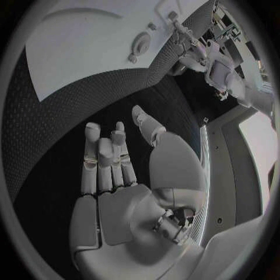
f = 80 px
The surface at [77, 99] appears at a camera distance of 154 mm.
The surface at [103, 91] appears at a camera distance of 225 mm.
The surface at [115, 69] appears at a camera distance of 180 mm.
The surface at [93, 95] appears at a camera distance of 194 mm.
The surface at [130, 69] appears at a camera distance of 232 mm.
